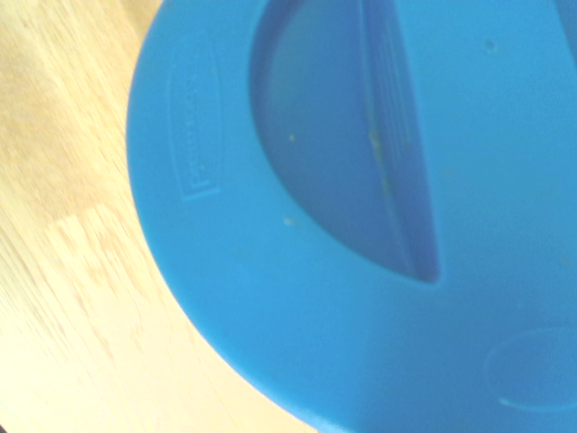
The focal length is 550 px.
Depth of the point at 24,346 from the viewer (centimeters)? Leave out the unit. 36.3
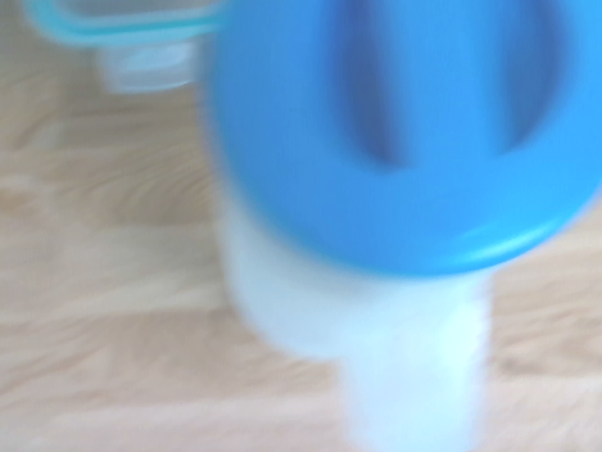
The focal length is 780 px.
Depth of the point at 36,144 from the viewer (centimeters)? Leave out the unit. 45.3
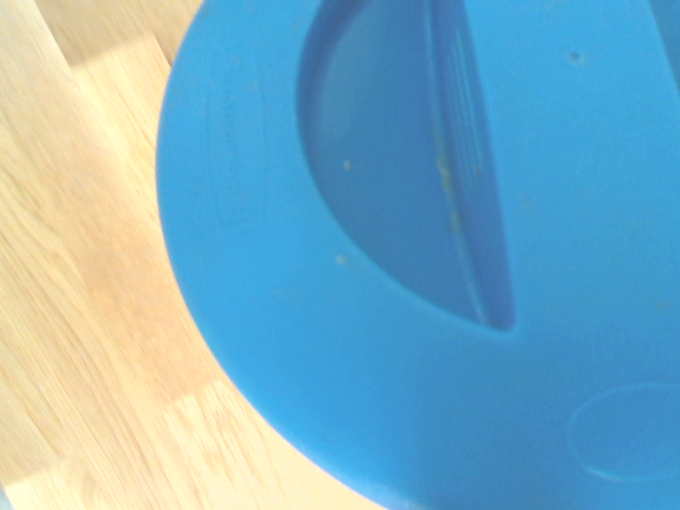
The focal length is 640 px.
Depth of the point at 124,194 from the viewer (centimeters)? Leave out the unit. 37.6
